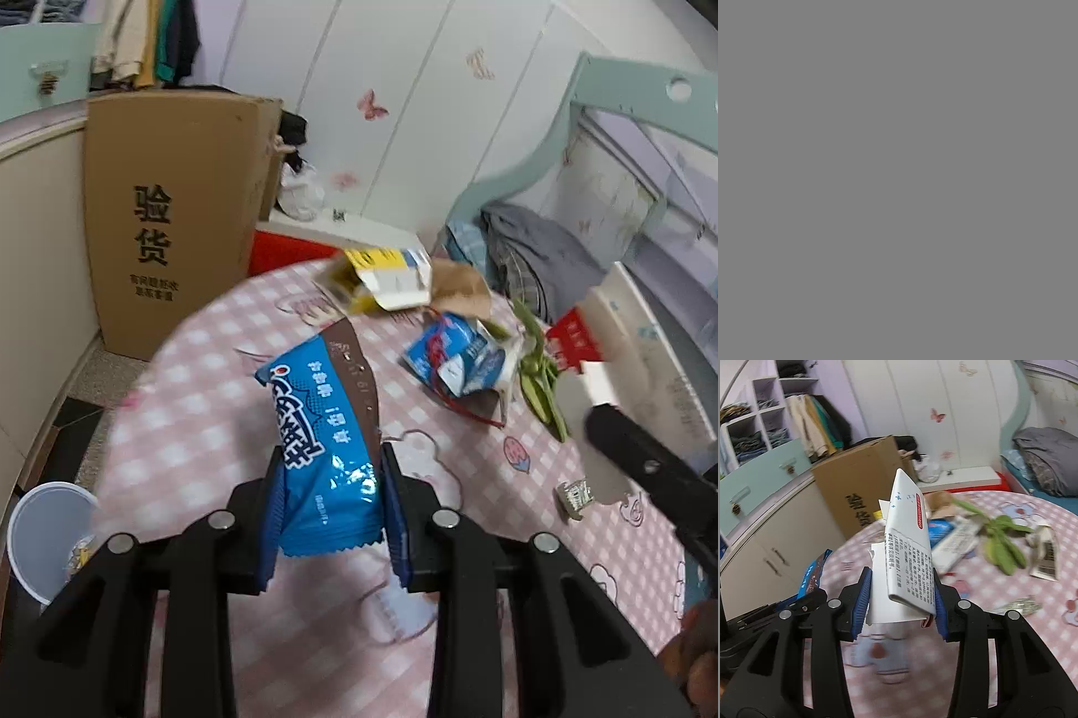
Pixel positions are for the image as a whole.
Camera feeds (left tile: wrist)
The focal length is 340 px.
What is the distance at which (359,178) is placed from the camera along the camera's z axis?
1292 mm

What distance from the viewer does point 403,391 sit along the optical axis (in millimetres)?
233

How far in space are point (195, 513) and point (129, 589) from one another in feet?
0.295

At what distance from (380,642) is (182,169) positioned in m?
0.826

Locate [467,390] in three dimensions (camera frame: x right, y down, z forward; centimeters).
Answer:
(7.5, 2.1, 22.5)

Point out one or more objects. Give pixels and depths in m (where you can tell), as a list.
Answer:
- tall cardboard box (173, 221): 0.675 m
- yellow box (378, 277): 0.264 m
- blue snack wrapper (322, 436): 0.107 m
- table (195, 398): 0.172 m
- white bucket (46, 547)

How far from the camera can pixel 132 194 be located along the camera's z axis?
1.973 ft

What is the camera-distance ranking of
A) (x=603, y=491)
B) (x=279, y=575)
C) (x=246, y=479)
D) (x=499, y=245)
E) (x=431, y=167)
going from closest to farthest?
(x=603, y=491) < (x=279, y=575) < (x=246, y=479) < (x=499, y=245) < (x=431, y=167)

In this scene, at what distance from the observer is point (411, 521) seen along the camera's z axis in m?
0.079

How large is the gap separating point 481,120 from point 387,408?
1456mm

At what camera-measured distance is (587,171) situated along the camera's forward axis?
120.6cm

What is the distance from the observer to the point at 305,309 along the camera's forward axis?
10.34 inches

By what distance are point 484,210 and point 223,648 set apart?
1572 millimetres

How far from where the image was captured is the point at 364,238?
1222 mm

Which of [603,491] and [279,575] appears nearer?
[603,491]

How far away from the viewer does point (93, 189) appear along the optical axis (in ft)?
1.843

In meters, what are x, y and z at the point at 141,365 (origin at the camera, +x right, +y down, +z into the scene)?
(-0.709, 0.018, 0.949)

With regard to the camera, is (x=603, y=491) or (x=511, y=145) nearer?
(x=603, y=491)
